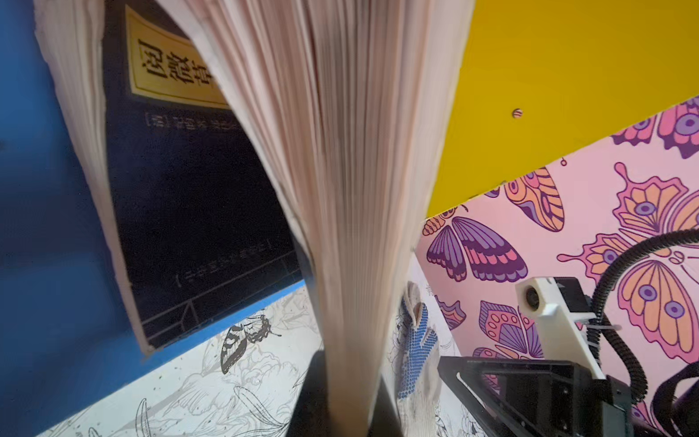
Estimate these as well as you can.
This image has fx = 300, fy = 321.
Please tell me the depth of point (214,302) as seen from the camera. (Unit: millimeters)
129 mm from the camera.
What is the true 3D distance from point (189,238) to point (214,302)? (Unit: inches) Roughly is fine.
Just about 1 in.
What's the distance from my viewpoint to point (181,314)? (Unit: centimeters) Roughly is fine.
It's 12 cm away.
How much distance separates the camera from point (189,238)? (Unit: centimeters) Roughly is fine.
I'd say 13 cm.
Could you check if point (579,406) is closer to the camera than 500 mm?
Yes
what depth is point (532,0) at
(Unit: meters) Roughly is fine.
Point (532,0) sits about 0.18 m away.
